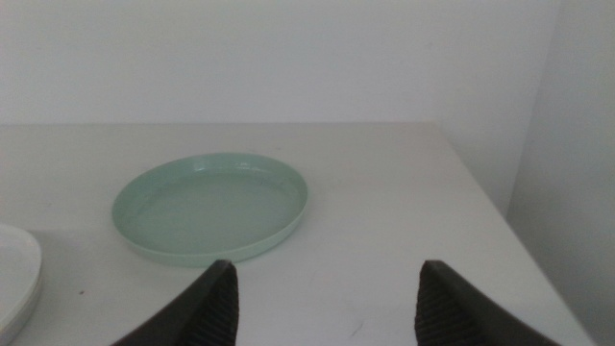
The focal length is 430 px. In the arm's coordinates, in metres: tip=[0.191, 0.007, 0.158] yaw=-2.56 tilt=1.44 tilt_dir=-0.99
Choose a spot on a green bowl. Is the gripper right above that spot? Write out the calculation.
Green bowl: pixel (209, 208)
Where the gripper would land: below the picture
Gap right in the picture ~ -0.109 m
Gap up in the picture ~ 0.287 m
Picture right, in the arm's axes = (cos(yaw), sin(yaw)) = (cos(-2.56), sin(-2.56)) = (-0.836, -0.549)
Picture up, in the arm's axes = (-sin(yaw), cos(yaw)) = (0.549, -0.836)
Move = gap right * picture right + gap up * picture up = -0.109 * (-0.836, -0.549) + 0.287 * (0.549, -0.836) = (0.249, -0.180) m
New position = tip + move = (0.191, 0.007) + (0.249, -0.180) = (0.440, -0.173) m
Length of the move = sqrt(0.249**2 + (-0.180)**2) = 0.307 m
Lined up (within 0.02 m)? 0.307 >= 0.02, so no
